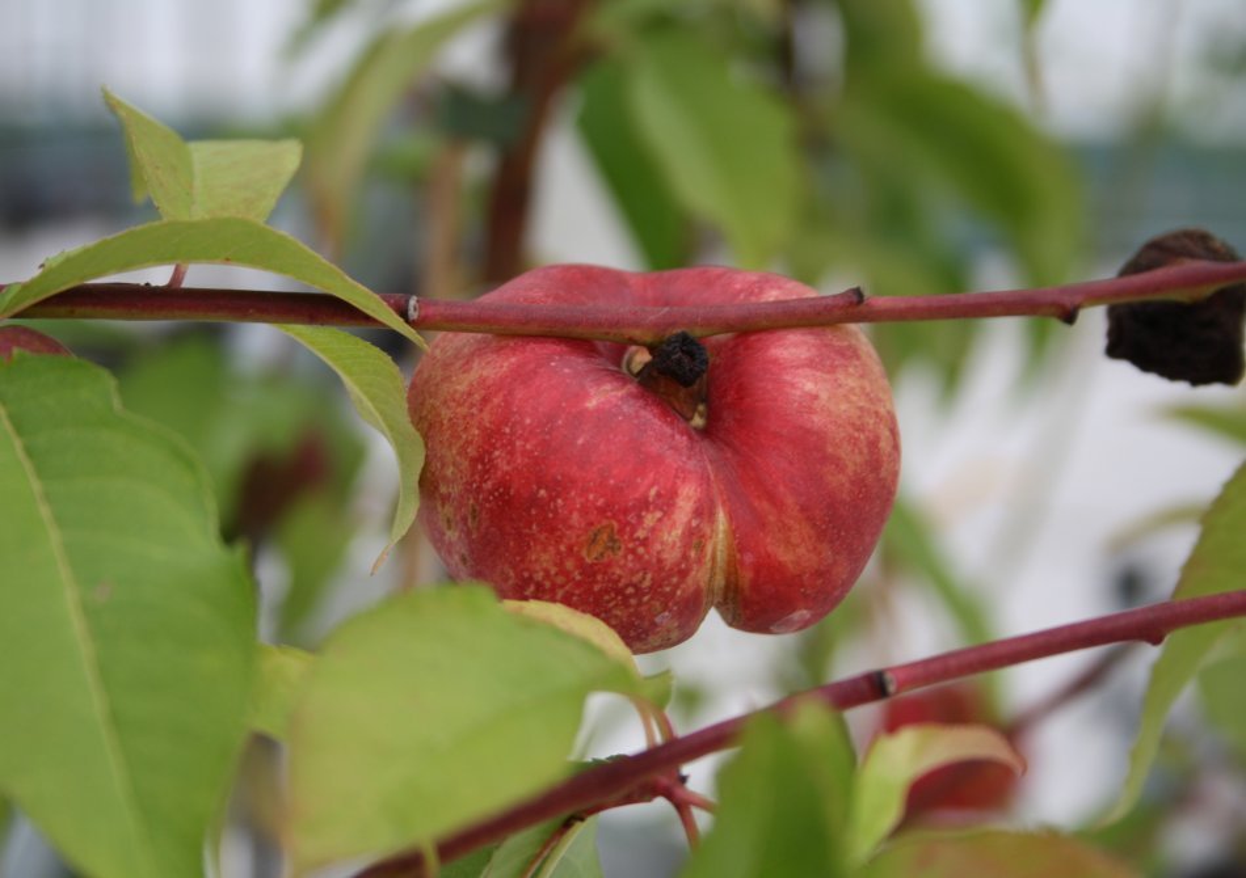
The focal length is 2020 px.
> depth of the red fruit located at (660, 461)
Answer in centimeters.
about 26 cm
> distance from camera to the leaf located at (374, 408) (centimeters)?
about 26 cm
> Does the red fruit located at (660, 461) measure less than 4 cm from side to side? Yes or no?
no
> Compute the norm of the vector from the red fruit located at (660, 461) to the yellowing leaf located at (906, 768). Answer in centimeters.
about 5 cm
